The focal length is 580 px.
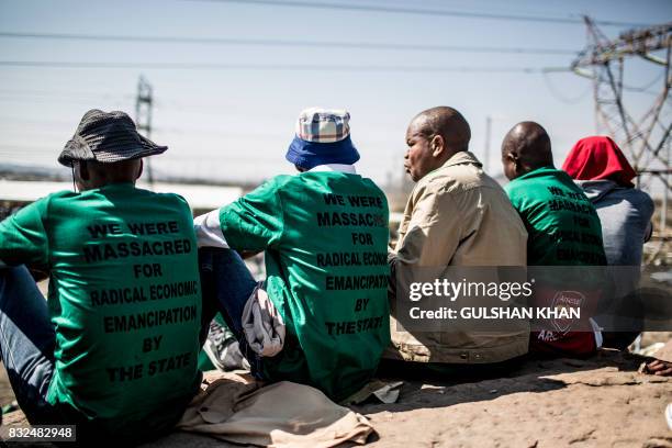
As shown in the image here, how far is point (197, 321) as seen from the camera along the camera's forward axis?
2.51 metres

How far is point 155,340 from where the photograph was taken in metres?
2.33

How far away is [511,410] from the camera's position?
9.02 ft

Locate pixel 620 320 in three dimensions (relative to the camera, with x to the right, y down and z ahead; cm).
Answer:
(210, 71, 424)

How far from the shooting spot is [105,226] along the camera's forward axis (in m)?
2.26

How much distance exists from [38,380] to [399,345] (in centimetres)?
177

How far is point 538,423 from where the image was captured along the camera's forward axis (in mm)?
2602

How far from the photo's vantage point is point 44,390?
2.35 meters

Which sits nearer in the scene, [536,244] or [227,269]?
[227,269]

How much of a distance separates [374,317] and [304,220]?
0.64m

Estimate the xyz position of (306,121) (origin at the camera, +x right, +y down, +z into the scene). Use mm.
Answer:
(-147, -518, 2910)

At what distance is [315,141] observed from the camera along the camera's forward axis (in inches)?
114

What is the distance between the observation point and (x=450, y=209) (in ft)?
9.95

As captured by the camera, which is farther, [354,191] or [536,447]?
[354,191]

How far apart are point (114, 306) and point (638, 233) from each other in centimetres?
371

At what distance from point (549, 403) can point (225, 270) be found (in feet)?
5.67

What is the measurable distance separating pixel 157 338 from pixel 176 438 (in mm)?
507

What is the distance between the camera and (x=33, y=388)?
7.78 feet

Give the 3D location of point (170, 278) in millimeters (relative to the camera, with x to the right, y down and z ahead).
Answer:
(-682, 224, 2379)

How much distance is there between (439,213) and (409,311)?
1.86 feet

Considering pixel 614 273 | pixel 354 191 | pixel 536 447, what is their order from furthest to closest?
1. pixel 614 273
2. pixel 354 191
3. pixel 536 447

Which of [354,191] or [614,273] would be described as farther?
[614,273]

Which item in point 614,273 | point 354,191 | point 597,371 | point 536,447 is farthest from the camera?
point 614,273
